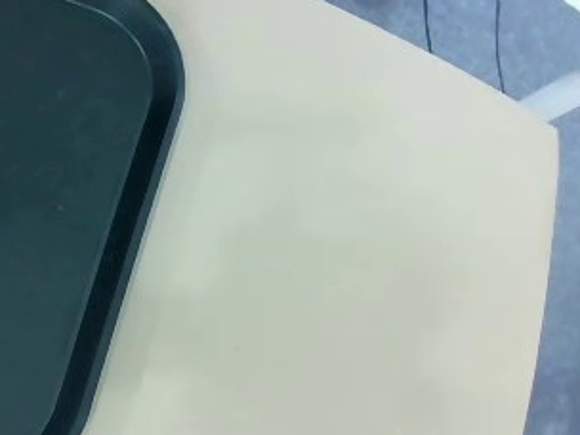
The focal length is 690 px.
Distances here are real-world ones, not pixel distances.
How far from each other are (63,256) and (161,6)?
0.15m

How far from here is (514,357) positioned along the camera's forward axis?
397mm

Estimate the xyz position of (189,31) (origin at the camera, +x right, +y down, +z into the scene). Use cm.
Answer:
(-5.1, -10.0, 35.7)

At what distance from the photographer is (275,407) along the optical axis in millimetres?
330

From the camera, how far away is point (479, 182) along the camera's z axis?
0.41 m

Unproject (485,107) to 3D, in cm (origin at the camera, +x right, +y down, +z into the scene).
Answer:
(12.8, -7.1, 43.2)

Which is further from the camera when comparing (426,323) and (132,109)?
(426,323)

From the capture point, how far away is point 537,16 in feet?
5.83

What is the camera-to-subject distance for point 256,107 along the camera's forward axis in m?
0.36

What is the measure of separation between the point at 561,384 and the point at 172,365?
55.41 inches

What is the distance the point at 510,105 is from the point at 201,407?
0.922 feet

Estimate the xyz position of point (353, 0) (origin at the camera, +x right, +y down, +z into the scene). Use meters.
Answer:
(0.157, -0.494, 1.528)

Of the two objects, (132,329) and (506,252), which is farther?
(506,252)

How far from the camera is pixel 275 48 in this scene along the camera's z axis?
1.236 ft

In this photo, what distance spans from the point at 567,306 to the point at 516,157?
1.25 metres

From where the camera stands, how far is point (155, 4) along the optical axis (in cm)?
35.3

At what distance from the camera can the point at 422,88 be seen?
41.3 cm

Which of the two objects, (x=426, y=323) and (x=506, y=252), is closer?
(x=426, y=323)

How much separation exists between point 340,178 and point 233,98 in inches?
2.82

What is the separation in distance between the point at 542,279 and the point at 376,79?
0.16 meters

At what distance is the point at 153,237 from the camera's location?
0.33 metres

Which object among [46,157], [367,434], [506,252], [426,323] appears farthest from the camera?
[506,252]

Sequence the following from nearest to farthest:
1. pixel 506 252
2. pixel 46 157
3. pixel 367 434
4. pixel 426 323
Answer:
pixel 46 157 → pixel 367 434 → pixel 426 323 → pixel 506 252
